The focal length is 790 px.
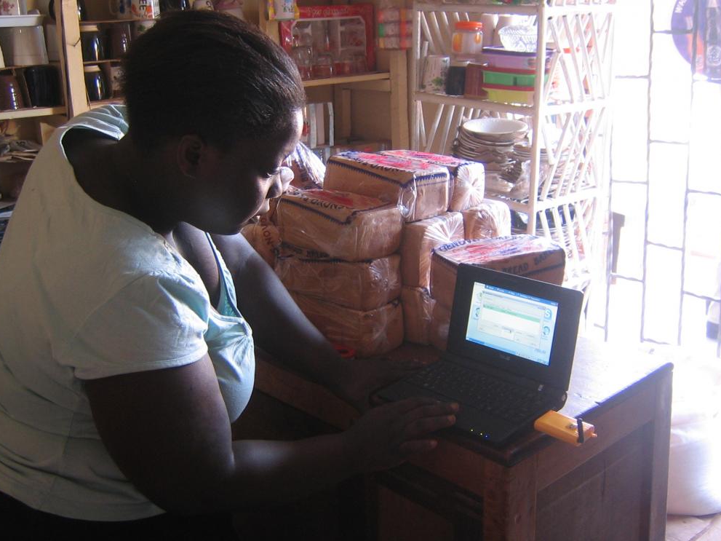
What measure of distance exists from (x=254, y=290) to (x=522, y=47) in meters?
1.96

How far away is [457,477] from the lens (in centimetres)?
113

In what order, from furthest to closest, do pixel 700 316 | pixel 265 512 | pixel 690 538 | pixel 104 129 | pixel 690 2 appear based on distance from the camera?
pixel 700 316 → pixel 690 2 → pixel 690 538 → pixel 265 512 → pixel 104 129

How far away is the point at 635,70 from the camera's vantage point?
13.3ft

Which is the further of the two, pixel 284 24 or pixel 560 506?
pixel 284 24

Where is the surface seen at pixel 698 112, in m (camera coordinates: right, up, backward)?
(1.17, 0.55, -2.76)

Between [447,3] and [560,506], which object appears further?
[447,3]

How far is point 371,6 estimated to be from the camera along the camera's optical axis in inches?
129

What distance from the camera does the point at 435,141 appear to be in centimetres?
326

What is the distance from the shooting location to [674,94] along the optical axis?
11.9 ft

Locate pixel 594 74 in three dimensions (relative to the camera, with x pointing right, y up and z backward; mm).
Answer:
(813, 680, -2766)

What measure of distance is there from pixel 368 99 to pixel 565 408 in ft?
8.30

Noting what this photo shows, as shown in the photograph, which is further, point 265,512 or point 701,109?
point 701,109

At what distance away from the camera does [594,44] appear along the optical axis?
2683 mm

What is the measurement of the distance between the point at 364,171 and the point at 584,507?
725 millimetres

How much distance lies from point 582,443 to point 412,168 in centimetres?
63

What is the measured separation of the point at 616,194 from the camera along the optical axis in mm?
3964

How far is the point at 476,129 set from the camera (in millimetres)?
2715

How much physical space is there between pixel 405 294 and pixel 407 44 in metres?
1.90

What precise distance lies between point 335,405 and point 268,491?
0.36m

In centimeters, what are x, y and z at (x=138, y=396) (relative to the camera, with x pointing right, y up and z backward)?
(-24, -13, -84)

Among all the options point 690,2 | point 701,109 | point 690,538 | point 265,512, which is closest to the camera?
point 265,512

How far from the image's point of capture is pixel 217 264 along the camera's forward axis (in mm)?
1206
